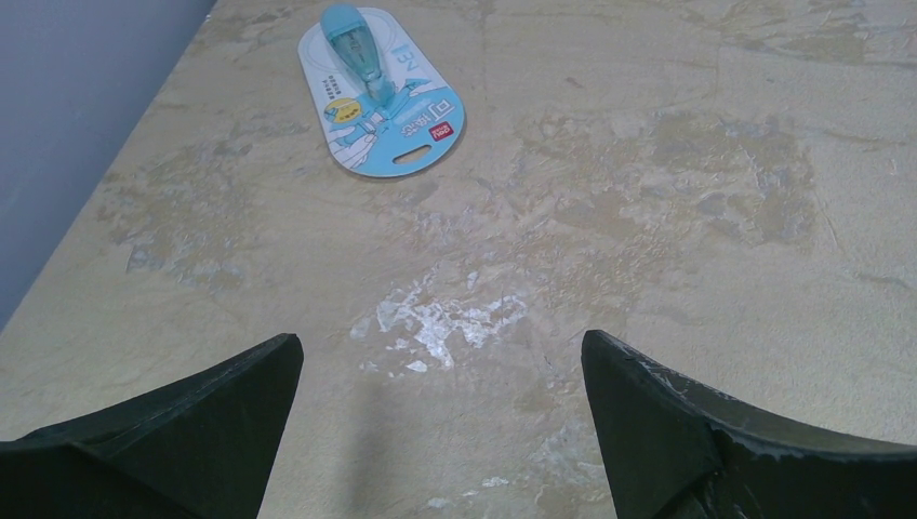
how much left or right till im lined up with the blue-and-white oval package
Report lengths in inches. Left 1.8 inches.
In the direction the gripper is pointing, how far off is the red tag, in inches? 5.8 inches.
Determine whether the gripper is lined up with the red tag to a tolerance of 1 inch. Reply YES or NO. YES.
How much approach distance remains between the fingertips and the blue-and-white oval package, in inches? 6.0 inches.
